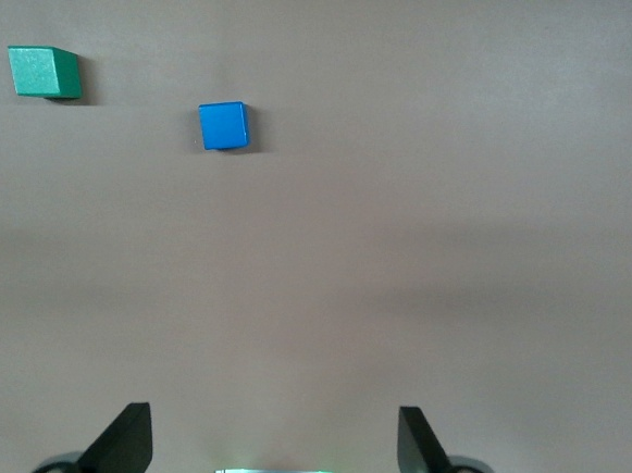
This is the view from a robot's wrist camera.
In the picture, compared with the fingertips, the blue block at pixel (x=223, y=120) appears higher.
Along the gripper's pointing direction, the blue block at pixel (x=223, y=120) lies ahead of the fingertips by 13 inches.
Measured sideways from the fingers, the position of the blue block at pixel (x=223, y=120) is 3 inches left.
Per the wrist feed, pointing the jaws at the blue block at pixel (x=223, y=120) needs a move up.
